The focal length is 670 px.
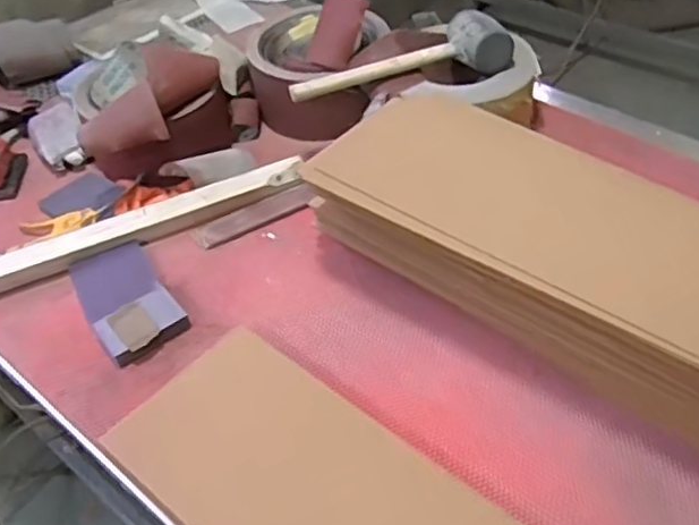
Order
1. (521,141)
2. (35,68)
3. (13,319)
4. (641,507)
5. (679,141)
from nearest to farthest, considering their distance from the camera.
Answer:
(641,507) < (521,141) < (13,319) < (679,141) < (35,68)

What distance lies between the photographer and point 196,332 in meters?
0.885

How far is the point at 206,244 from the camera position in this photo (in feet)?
3.270

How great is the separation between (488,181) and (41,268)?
2.114 ft

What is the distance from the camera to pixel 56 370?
87.6cm

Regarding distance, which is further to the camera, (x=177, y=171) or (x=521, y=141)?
(x=177, y=171)

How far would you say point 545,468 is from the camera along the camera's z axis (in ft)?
2.315

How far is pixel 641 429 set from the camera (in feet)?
2.373

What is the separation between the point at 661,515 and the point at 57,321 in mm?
769

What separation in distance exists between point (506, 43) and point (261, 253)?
0.496 m

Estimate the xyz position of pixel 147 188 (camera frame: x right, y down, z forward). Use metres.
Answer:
(-0.304, -0.112, 1.080)

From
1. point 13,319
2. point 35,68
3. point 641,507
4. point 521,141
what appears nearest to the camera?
point 641,507

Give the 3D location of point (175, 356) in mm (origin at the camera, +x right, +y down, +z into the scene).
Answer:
(-211, 118, 861)

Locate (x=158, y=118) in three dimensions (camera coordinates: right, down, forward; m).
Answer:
(-0.264, -0.202, 0.989)

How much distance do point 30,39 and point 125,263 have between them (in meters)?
0.630

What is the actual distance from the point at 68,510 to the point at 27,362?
34.91 inches

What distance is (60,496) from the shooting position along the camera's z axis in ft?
5.370

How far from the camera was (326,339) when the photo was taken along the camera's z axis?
2.789 feet

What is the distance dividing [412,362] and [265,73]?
1.904 feet

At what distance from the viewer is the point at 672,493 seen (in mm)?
670

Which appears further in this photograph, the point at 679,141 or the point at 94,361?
the point at 679,141

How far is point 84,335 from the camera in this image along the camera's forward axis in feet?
2.983
